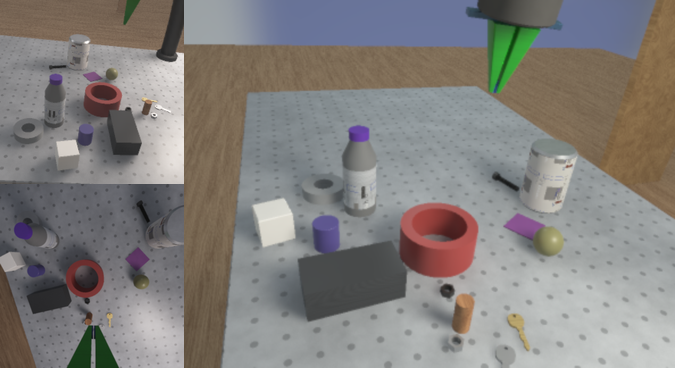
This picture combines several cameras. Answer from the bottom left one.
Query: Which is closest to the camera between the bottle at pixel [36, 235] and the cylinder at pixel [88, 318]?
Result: The bottle.
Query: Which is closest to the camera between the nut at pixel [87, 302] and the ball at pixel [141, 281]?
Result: The ball.
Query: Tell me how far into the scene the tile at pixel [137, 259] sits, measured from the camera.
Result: ~13.6 inches.
